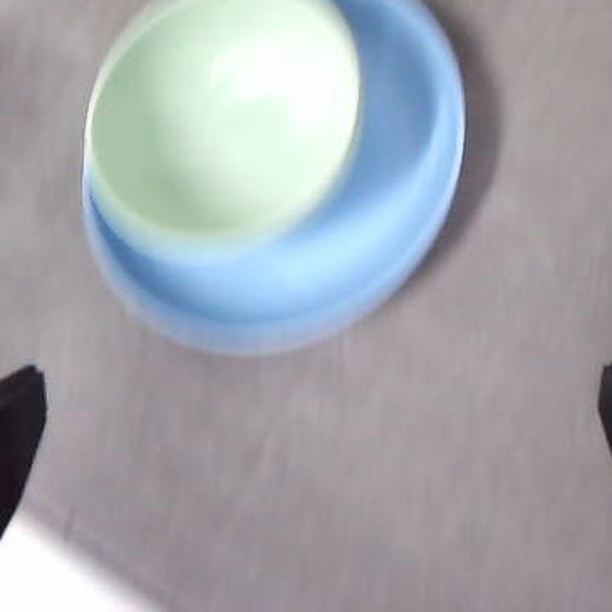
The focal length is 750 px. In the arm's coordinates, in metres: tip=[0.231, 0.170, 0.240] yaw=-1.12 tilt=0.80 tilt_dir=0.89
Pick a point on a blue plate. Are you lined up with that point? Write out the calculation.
Blue plate: at (280, 294)
Spot straight below the gripper: (529, 443)
Gap right in the picture ≈ -0.106 m
Gap up in the picture ≈ 0.067 m
Picture right, in the arm's axes = (cos(yaw), sin(yaw)) = (cos(-1.12), sin(-1.12)) = (0.436, -0.900)
Picture up, in the arm's axes = (-sin(yaw), cos(yaw)) = (0.900, 0.436)
Move = gap right × picture right + gap up × picture up = -0.106 × (0.436, -0.900) + 0.067 × (0.900, 0.436) = (0.014, 0.125) m
New position = tip + move = (0.231, 0.170) + (0.014, 0.125) = (0.245, 0.295) m
Length of the move = √(0.014² + 0.125²) = 0.126 m
Lined up (within 0.02 m)? 0.126 ≥ 0.02, so no
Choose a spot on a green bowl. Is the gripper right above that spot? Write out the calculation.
Green bowl: at (225, 108)
Spot straight below the gripper: (529, 443)
Gap right in the picture ≈ -0.132 m
Gap up in the picture ≈ 0.162 m
Picture right, in the arm's axes = (cos(yaw), sin(yaw)) = (cos(-1.12), sin(-1.12)) = (0.436, -0.900)
Picture up, in the arm's axes = (-sin(yaw), cos(yaw)) = (0.900, 0.436)
Move = gap right × picture right + gap up × picture up = -0.132 × (0.436, -0.900) + 0.162 × (0.900, 0.436) = (0.088, 0.189) m
New position = tip + move = (0.231, 0.170) + (0.088, 0.189) = (0.319, 0.359) m
Length of the move = √(0.088² + 0.189²) = 0.208 m
Lined up (within 0.02 m)? 0.208 ≥ 0.02, so no
